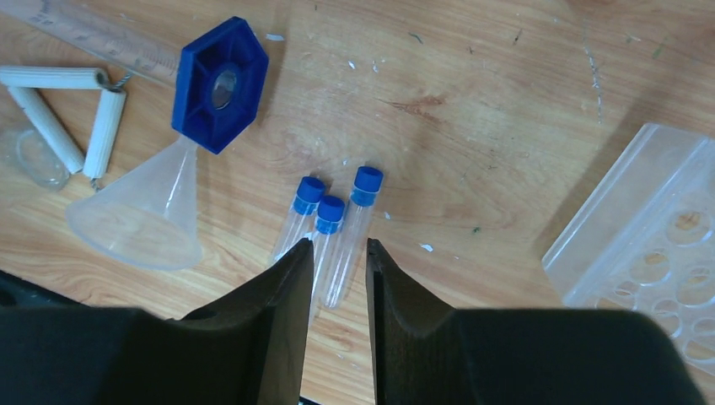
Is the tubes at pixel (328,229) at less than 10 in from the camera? yes
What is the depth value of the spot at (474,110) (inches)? 6.3 in
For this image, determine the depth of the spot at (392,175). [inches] 7.0 in
